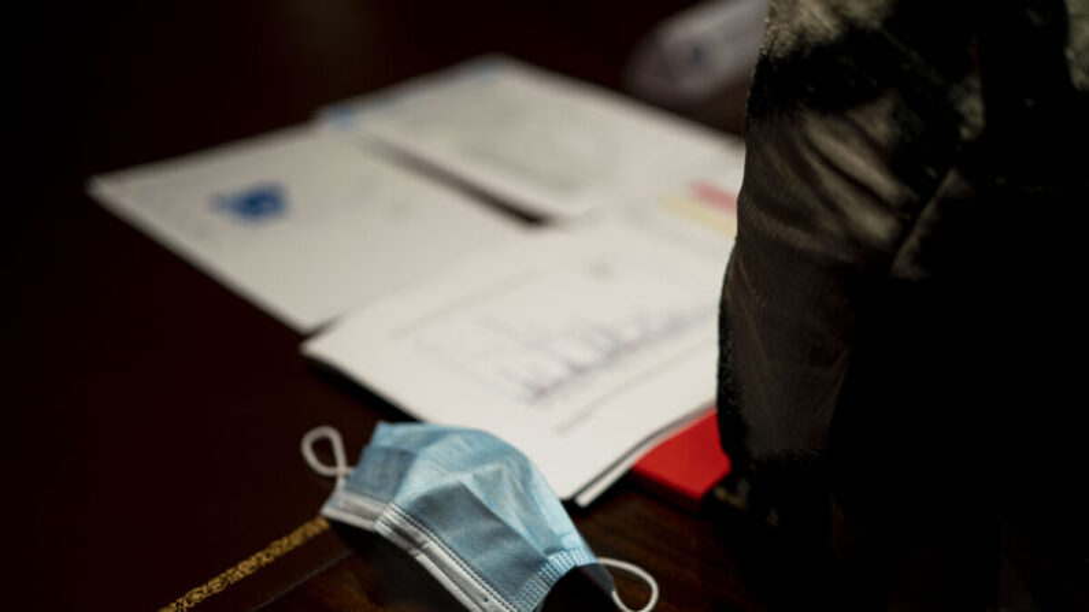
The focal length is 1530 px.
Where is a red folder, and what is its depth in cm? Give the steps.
Position in the image: (685, 464)
Edges: (654, 492), (717, 436)
Apparent span = sqrt((717 - 654)**2 + (492 - 436)**2) = 84 px
Real span ~ 5.6 cm
Depth = focal length * real span / apparent span = 1530 * 5.6 / 84 = 102.0 cm
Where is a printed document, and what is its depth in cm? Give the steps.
Position in the image: (562, 333)
Edges: (381, 394), (722, 271)
Apparent span = sqrt((722 - 381)**2 + (394 - 271)**2) = 363 px
Real span ~ 26.9 cm
Depth = focal length * real span / apparent span = 1530 * 26.9 / 363 = 113.4 cm
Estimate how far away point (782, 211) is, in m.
0.87
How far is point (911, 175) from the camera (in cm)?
82.4
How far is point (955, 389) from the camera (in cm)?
85.3
